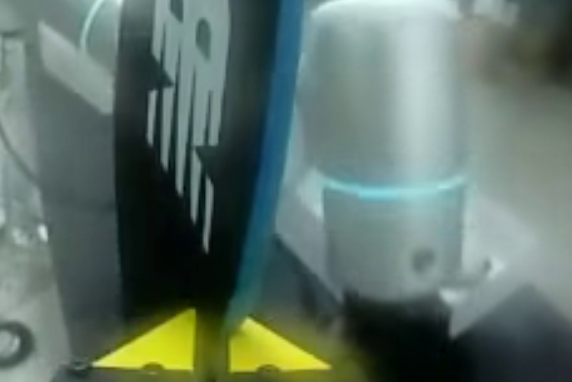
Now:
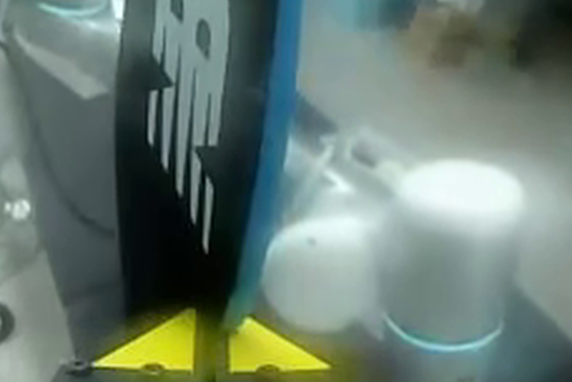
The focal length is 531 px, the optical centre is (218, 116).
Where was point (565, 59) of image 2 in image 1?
out of view
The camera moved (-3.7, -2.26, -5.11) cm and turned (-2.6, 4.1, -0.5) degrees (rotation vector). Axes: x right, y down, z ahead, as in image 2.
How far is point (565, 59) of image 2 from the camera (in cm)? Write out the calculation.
In image 1: out of view, so can't triangulate
Depth by eye ~ 384.0 cm
